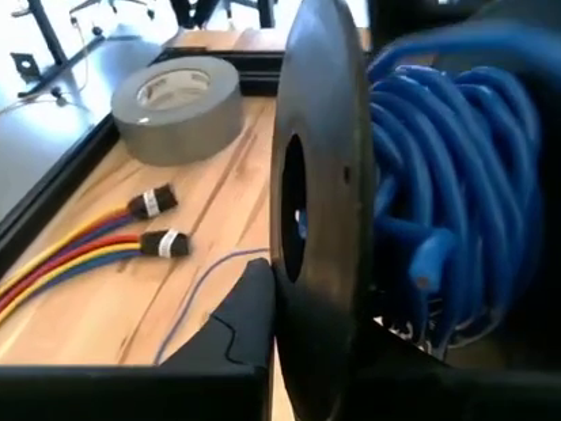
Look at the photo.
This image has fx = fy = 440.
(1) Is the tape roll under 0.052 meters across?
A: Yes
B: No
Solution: B: No
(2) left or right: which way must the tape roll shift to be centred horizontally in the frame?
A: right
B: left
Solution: A: right
